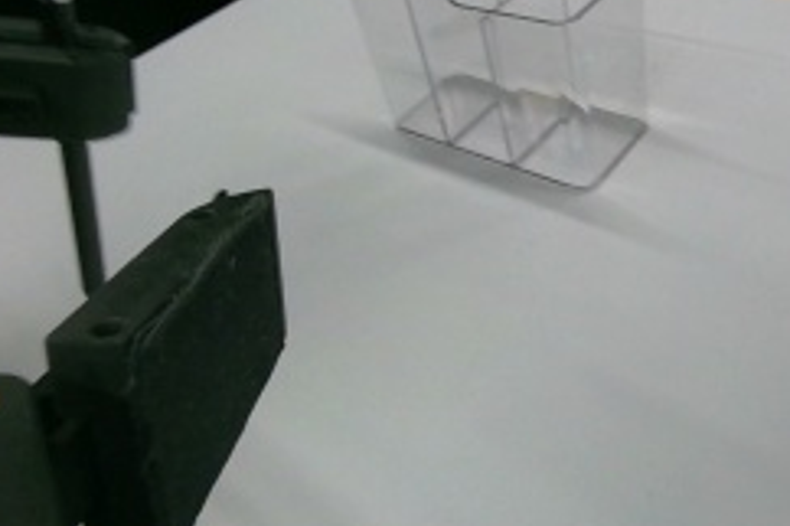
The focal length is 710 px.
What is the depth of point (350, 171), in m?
0.366
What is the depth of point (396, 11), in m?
0.321
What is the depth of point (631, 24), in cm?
30.0
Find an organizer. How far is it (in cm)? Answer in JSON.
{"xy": [504, 37], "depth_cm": 28.6}
